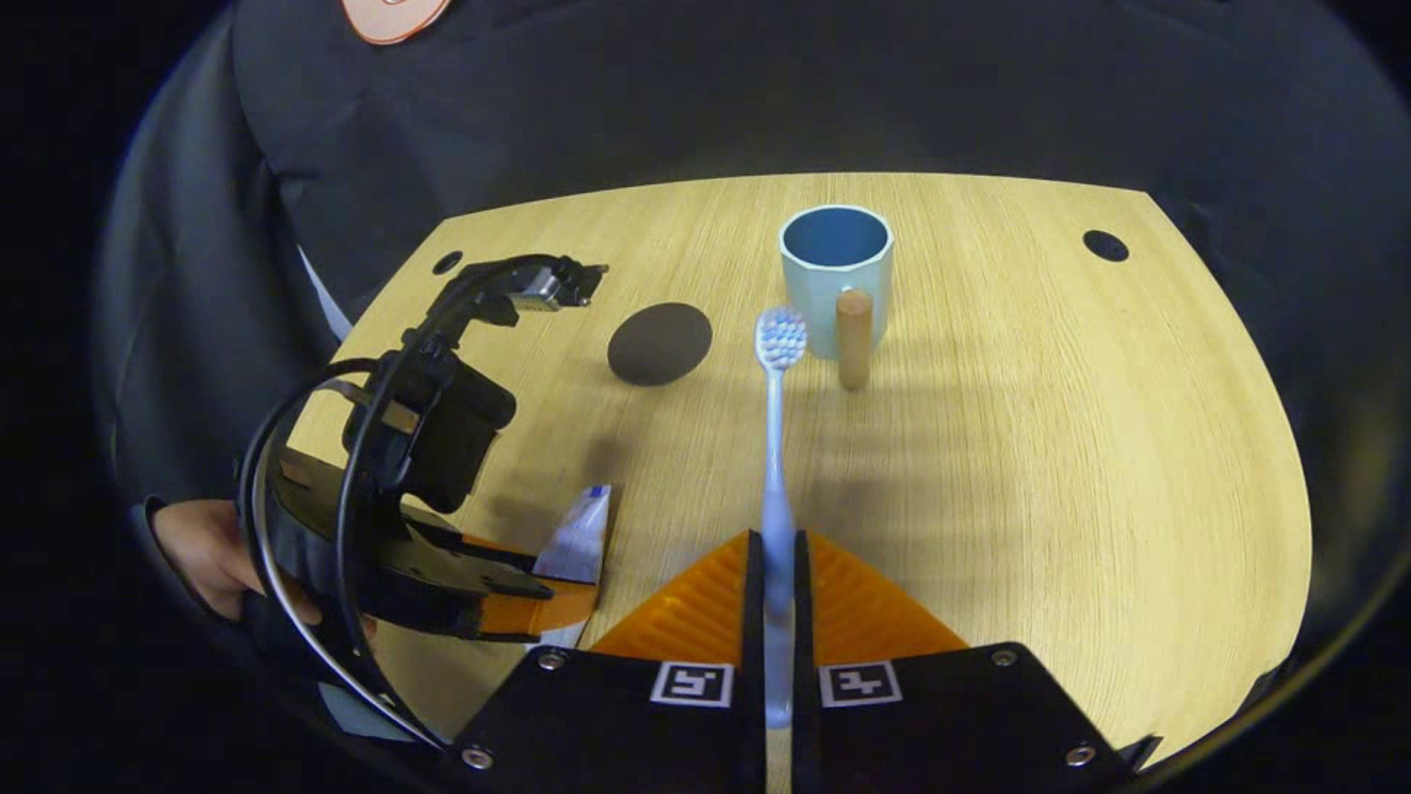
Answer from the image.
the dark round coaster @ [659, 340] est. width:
9.1 cm
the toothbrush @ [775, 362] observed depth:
15.9 cm
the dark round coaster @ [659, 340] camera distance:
39.1 cm
